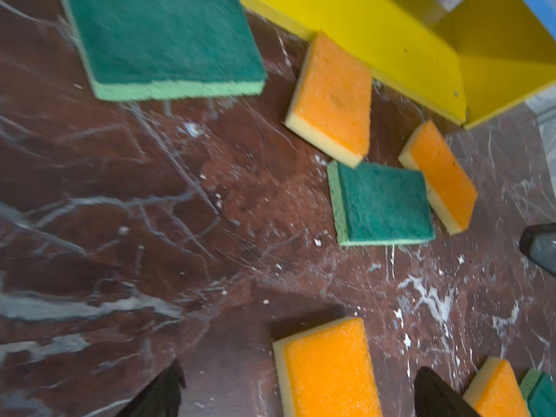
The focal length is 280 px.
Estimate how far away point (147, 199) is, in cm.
17.3
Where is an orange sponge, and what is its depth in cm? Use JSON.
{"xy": [327, 386], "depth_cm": 18.9}
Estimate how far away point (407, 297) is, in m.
0.282
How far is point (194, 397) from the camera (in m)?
0.163
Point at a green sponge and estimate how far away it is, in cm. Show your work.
Location: (165, 39)
Edges: (76, 37), (250, 31)
Span in pixels = √((250 − 76)² + (37 − 31)²) = 174 px
Real span ≈ 11.8 cm
Distance from the camera = focal length × real span ÷ span in pixels = 280 × 11.8 ÷ 174 = 19.0 cm
